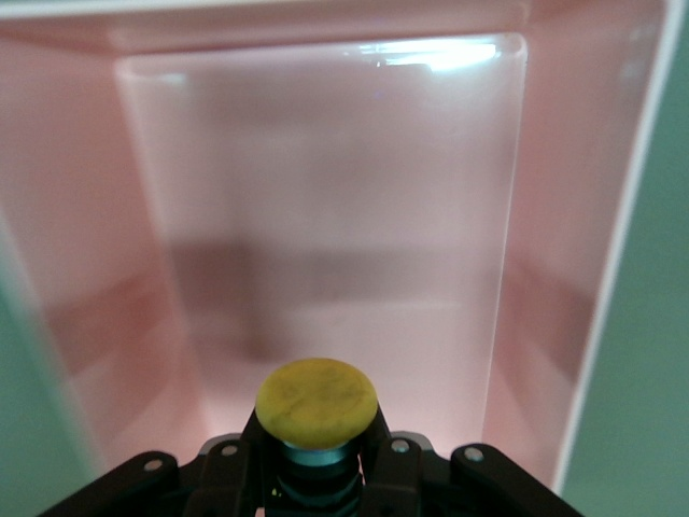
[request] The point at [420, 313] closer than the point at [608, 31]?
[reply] No.
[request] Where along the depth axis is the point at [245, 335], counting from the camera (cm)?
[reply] 29 cm.
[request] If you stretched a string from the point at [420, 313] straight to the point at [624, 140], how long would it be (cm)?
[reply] 16 cm.
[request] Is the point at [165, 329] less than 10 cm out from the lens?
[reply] No.
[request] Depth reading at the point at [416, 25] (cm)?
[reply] 19 cm.
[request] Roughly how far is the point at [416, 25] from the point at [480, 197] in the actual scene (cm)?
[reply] 10 cm.
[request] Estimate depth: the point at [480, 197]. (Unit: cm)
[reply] 23 cm.
